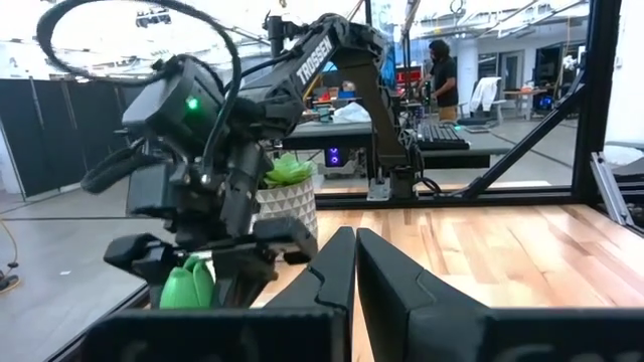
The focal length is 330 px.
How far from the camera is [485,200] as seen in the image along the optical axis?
0.697 m

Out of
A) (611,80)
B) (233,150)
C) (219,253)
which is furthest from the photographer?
(611,80)

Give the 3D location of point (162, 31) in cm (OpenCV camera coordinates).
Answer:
(-235.7, -221.3, 468.5)

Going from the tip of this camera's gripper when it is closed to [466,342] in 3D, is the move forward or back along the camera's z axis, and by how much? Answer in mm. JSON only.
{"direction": "back", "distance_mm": 71}

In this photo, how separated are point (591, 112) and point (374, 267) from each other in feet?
2.440

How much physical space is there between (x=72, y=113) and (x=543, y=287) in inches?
212.55

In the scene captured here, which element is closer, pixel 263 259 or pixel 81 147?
pixel 263 259

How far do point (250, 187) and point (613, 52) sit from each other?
69.1cm

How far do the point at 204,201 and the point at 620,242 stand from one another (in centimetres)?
61.2

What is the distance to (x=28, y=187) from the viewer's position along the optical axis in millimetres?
4068

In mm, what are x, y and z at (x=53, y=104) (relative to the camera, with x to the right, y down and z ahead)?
(-3485, -1030, 4141)

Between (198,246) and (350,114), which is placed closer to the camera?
(198,246)

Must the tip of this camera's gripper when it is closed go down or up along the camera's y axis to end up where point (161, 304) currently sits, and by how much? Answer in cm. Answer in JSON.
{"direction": "down", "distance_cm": 7.2}

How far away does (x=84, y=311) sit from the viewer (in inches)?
74.32

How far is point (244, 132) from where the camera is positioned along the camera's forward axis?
0.321m

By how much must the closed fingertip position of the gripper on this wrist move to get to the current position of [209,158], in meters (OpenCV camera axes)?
(-0.102, -0.040, 0.151)

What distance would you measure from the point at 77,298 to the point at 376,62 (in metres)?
2.393

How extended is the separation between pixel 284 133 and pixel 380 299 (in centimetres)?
29.9

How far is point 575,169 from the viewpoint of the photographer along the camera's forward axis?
652 millimetres

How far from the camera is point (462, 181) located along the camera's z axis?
0.800 meters

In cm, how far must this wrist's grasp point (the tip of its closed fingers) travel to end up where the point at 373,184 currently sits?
72.5

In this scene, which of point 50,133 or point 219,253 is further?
point 50,133

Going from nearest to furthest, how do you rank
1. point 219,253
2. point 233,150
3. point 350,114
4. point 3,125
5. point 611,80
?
point 219,253 < point 233,150 < point 611,80 < point 350,114 < point 3,125

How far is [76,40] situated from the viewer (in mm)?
4527

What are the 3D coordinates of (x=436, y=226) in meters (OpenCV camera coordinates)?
(0.213, 0.082, 0.624)

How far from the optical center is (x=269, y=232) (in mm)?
242

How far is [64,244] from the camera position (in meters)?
2.863
